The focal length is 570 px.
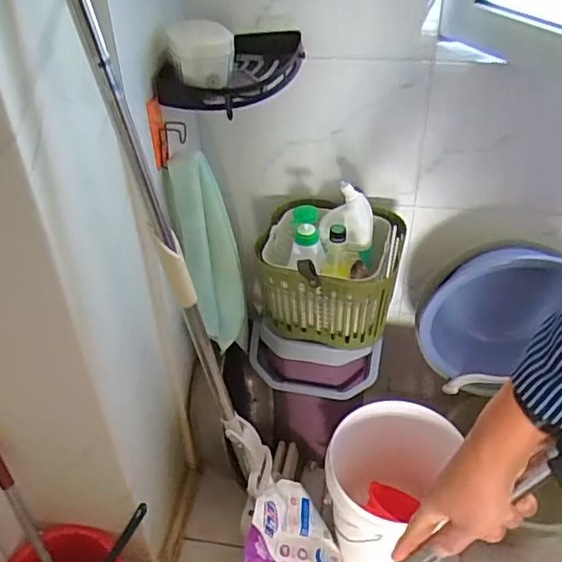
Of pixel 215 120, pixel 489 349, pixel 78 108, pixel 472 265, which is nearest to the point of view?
pixel 78 108

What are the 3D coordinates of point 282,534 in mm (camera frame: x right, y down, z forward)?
(4, 496, 1120)

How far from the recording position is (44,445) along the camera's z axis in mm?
999

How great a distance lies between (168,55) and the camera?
0.889 meters

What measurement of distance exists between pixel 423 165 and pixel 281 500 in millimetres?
761

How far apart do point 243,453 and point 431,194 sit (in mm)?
645

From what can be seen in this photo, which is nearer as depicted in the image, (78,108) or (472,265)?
(78,108)

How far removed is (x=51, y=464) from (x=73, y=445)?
53mm

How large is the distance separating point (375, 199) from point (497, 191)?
246mm

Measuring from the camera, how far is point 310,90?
41.60 inches

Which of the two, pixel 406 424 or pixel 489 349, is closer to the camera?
pixel 406 424

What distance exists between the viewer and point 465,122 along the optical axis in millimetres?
1139

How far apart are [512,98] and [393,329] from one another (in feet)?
2.003

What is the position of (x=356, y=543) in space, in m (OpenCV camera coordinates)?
(0.137, 0.477, 1.039)

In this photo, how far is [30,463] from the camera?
100.9cm

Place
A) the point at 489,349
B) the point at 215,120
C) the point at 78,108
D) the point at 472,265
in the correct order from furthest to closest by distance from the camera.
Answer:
1. the point at 489,349
2. the point at 472,265
3. the point at 215,120
4. the point at 78,108

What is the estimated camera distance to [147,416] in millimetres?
1018

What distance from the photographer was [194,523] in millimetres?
1269

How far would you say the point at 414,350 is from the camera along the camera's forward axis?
1474 mm

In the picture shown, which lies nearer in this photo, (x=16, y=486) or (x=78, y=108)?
(x=78, y=108)

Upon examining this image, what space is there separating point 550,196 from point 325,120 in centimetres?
46.3

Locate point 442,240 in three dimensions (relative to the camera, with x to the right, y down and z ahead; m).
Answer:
(0.350, -0.087, 1.236)

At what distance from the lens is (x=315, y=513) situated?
1178mm
